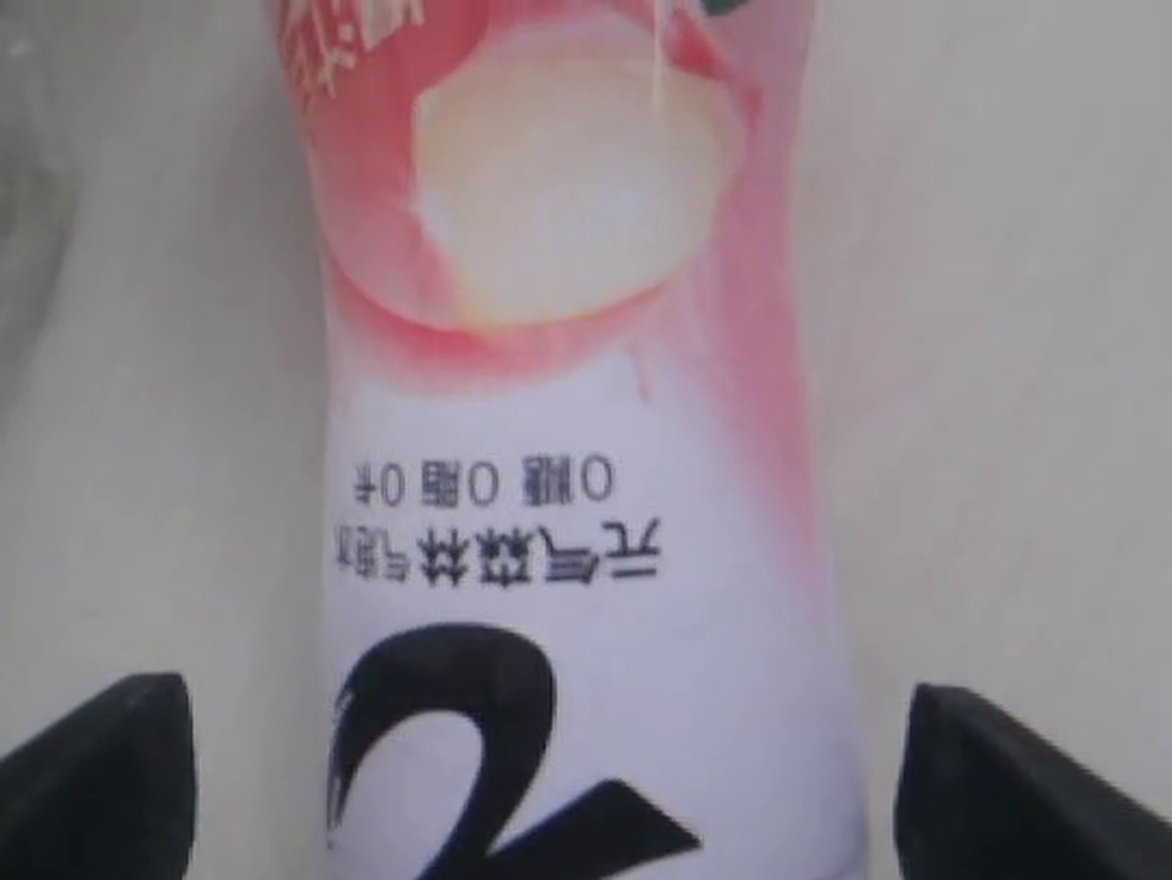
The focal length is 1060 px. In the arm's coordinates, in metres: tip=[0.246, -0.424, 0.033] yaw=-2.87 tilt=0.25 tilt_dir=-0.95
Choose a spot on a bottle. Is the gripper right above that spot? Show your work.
Bottle: pixel (598, 792)
Going straight down, the gripper lands at: (563, 756)
Error right in the picture ≈ 0.004 m
Error up in the picture ≈ 0.004 m
Picture right, in the arm's axes = (cos(yaw), sin(yaw)) = (cos(-2.87), sin(-2.87)) = (-0.963, -0.268)
Picture up, in the arm's axes = (-sin(yaw), cos(yaw)) = (0.268, -0.963)
Move = error right × picture right + error up × picture up = 0.004 × (-0.963, -0.268) + 0.004 × (0.268, -0.963) = (-0.003, -0.005) m
New position = tip + move = (0.246, -0.424) + (-0.003, -0.005) = (0.243, -0.429) m
Length of the move = √((-0.003)² + (-0.005)²) = 0.006 m
Lined up (within 0.02 m)? 0.006 < 0.02, so yes
